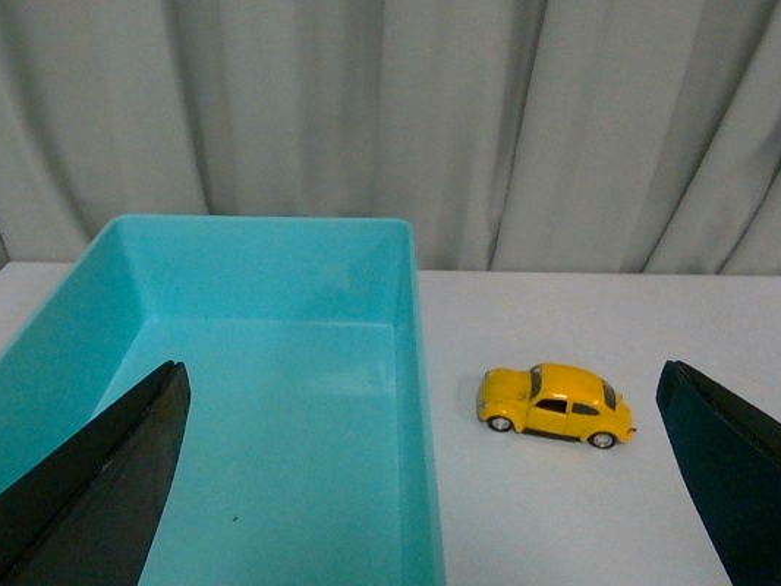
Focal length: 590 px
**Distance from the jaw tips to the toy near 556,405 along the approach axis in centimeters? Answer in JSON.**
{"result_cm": 21.0}

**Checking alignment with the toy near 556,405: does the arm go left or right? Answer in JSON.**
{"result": "right"}

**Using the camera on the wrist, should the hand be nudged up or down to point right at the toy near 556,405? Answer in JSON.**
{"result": "down"}

